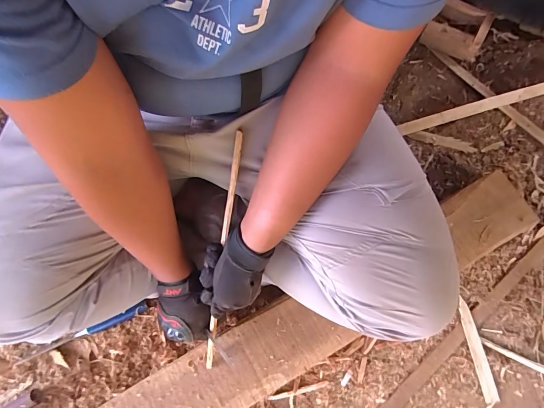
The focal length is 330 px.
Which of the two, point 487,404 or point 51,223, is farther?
point 487,404

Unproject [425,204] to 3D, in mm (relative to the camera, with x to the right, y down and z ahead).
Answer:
(190, 1, 421)

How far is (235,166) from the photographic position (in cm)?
42.7

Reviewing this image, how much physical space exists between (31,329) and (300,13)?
50.3 centimetres

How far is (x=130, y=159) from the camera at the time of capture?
0.341m

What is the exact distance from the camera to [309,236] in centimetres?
41.6

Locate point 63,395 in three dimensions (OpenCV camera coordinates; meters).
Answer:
(-0.366, 0.337, 0.565)

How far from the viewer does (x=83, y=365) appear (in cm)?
56.7

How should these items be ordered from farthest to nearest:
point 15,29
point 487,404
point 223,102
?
point 487,404, point 223,102, point 15,29

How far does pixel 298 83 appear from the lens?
37.2 cm

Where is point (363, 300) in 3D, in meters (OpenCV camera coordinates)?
(0.110, 0.118, 0.406)

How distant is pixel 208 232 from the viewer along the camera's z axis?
0.542m

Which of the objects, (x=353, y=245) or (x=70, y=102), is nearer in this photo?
(x=70, y=102)

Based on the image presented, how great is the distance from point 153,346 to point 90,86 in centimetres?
47.5

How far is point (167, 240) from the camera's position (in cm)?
42.7

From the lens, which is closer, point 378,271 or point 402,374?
point 378,271

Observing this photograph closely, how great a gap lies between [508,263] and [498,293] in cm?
6.1

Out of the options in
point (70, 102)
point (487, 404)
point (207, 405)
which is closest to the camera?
point (70, 102)

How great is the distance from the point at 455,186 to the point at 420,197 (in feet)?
1.100

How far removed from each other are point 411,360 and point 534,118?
0.573 m

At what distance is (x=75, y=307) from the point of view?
0.451 m

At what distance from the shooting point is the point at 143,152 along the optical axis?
0.355 m

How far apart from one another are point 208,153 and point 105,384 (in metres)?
0.458
